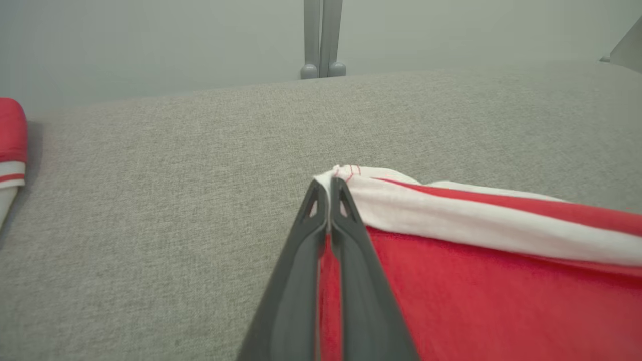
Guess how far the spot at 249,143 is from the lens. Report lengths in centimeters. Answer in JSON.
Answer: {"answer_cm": 19.1}
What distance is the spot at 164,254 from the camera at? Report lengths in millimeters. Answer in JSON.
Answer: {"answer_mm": 131}
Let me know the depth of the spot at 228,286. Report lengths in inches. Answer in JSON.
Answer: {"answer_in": 4.8}
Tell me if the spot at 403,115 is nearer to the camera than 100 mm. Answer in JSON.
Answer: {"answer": false}
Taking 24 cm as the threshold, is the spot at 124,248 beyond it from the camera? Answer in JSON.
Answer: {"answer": false}
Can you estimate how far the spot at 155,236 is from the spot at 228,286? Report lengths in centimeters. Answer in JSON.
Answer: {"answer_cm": 5.4}
